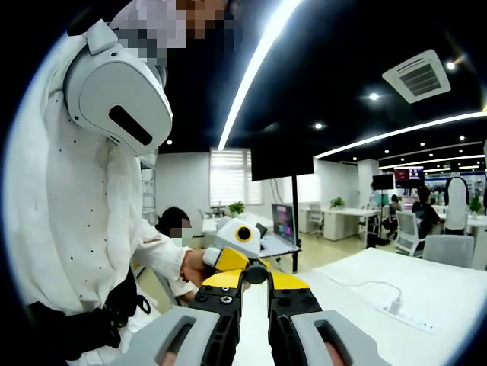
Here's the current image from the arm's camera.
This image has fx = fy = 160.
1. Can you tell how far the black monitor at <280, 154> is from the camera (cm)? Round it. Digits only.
98
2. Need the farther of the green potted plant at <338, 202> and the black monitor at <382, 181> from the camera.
green potted plant
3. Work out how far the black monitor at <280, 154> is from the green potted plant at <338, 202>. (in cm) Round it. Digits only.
378
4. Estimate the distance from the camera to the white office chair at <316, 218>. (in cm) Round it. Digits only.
421
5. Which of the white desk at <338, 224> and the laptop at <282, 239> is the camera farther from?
white desk
